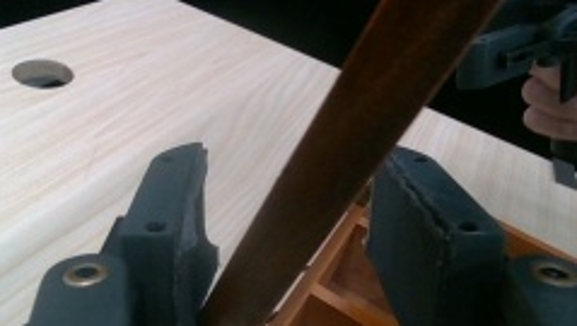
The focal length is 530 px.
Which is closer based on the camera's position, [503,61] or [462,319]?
[462,319]

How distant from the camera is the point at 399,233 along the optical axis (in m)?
0.085

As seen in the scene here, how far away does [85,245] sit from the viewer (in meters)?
0.298

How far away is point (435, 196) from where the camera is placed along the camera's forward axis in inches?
3.15

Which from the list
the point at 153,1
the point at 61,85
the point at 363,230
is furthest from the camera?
the point at 153,1

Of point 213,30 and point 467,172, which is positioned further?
point 213,30

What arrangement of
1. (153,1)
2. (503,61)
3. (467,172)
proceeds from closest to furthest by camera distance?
(503,61)
(467,172)
(153,1)

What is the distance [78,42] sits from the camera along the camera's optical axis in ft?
1.599

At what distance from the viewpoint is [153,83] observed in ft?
1.526

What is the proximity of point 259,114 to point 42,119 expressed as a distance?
18.3cm

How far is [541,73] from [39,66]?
0.385 meters

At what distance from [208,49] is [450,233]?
0.506 meters

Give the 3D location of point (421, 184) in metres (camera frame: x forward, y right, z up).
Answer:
(0.083, 0.020, -0.003)

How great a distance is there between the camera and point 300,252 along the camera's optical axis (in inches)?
3.03

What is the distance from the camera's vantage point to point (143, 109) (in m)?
0.426

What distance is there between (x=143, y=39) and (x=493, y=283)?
19.95 inches

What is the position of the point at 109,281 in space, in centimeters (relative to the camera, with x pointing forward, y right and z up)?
(6.5, -2.3, -1.5)

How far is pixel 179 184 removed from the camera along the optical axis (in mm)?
87

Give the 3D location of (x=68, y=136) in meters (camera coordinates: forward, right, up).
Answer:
(0.373, -0.163, 0.020)

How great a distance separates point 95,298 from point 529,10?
0.310 meters

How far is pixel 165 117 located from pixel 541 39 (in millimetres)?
278

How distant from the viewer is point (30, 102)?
15.39 inches

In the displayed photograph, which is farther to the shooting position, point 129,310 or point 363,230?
point 363,230
